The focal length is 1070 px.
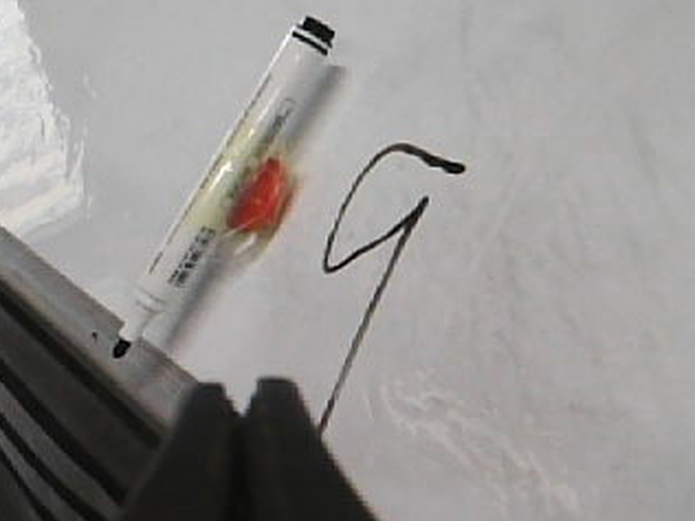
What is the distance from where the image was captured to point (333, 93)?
38.5 centimetres

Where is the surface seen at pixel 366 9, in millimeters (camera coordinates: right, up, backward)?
(7, 91, -389)

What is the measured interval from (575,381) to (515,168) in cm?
6.8

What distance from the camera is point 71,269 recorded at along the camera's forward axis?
46.0 cm

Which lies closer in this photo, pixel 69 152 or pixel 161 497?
pixel 161 497

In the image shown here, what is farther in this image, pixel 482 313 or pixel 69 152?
pixel 69 152

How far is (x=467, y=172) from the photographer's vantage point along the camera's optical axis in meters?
0.334

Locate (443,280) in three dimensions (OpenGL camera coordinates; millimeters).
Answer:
(28, -6, -327)

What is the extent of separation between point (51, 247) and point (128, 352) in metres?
0.094

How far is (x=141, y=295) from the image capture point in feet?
1.232

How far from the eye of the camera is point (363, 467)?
32.2 centimetres

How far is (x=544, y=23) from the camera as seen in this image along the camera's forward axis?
13.18 inches

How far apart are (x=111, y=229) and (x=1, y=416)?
0.696ft

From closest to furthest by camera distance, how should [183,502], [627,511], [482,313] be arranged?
[183,502] → [627,511] → [482,313]

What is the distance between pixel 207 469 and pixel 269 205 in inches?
11.60

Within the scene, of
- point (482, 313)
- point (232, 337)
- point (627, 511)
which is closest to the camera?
point (627, 511)

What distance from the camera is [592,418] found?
0.928 feet

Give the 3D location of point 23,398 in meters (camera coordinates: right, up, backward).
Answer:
(-0.165, -0.071, -0.545)

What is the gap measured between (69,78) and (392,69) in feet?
0.702

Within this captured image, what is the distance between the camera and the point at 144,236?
16.98 inches

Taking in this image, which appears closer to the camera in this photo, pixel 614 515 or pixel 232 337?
pixel 614 515

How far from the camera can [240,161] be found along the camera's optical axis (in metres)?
0.371
